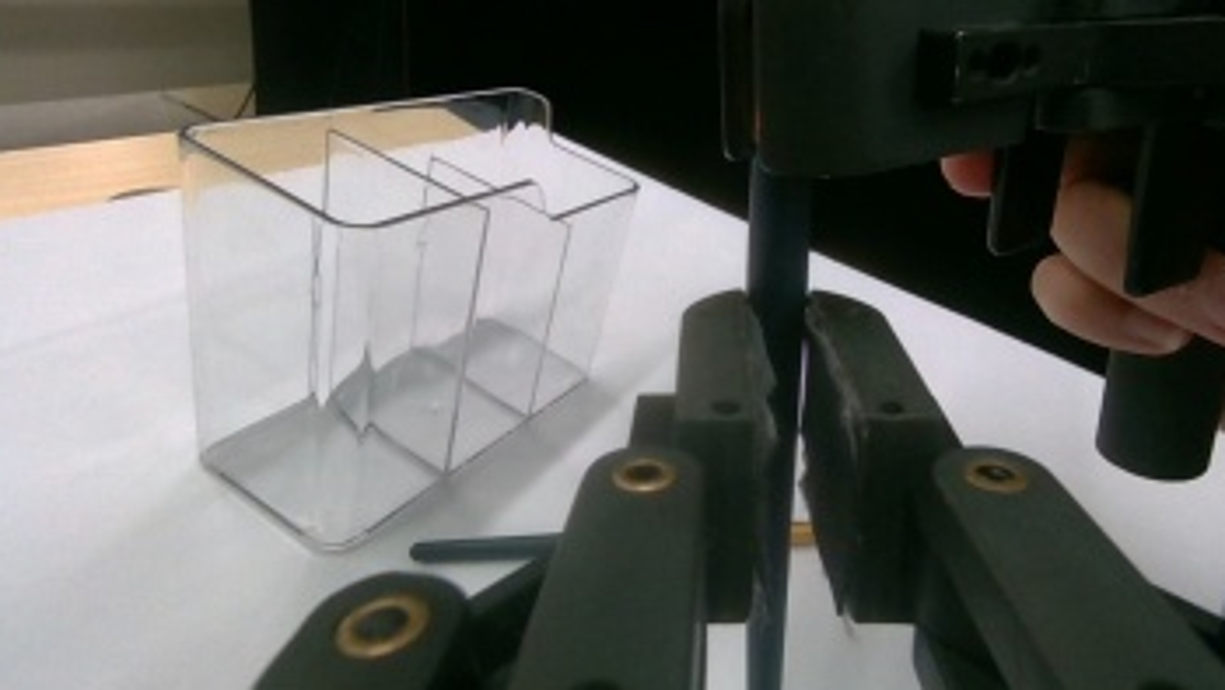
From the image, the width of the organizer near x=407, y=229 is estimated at 12.7 cm.
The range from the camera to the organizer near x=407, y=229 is 17.3 cm.
